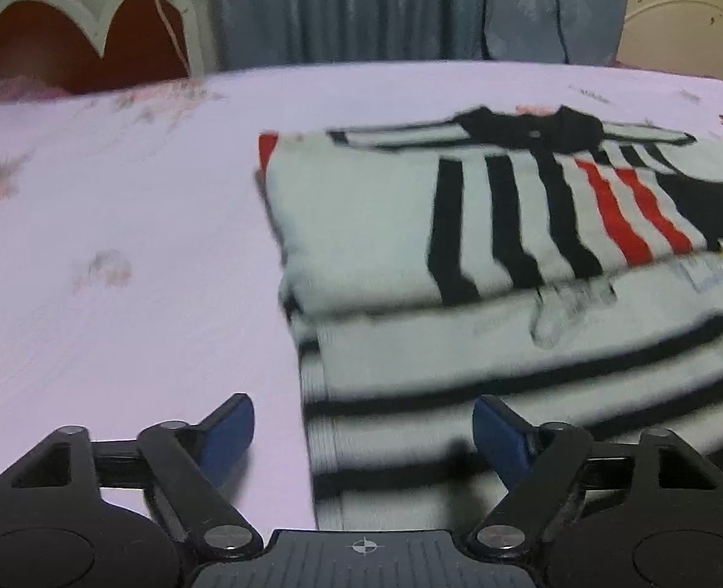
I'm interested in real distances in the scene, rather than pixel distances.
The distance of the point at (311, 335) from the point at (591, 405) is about 13.3 cm.
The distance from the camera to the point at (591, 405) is 18.2 cm.
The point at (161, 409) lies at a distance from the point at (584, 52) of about 182.4 cm.
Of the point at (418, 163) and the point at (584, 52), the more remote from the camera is the point at (584, 52).
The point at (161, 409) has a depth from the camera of 18.8 cm.
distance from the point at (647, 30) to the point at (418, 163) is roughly 185.4 cm
